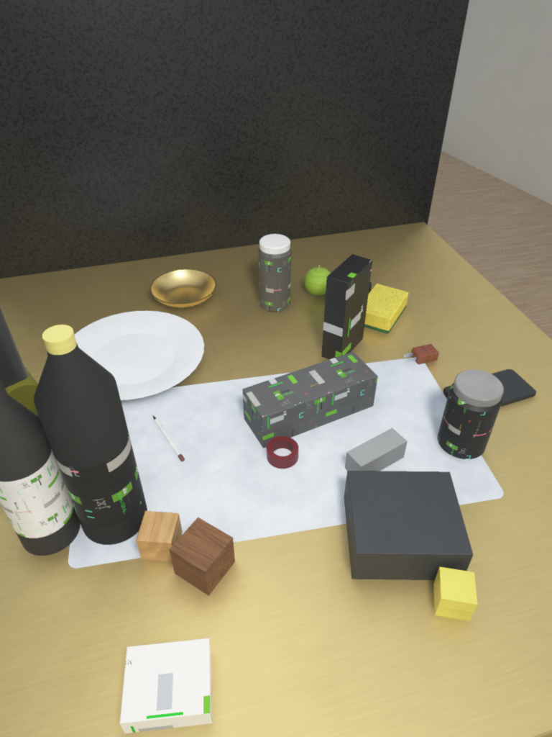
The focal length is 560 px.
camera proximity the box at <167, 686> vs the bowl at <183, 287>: box
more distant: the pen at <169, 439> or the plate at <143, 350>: plate
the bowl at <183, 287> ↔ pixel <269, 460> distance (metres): 0.523
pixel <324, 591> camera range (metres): 0.684
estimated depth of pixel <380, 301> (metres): 1.108
